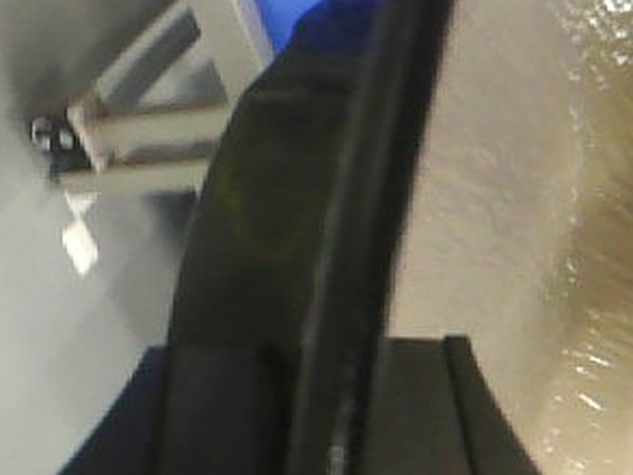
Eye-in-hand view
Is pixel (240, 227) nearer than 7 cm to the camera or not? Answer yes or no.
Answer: no
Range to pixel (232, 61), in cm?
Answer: It's 120 cm away.
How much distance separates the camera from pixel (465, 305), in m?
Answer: Looks like 0.18 m.
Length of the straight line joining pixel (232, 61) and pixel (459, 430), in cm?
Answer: Around 113 cm, point to point.
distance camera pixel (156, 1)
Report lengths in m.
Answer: Somewhere near 1.71 m.
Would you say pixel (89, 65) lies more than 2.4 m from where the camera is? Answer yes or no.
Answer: no
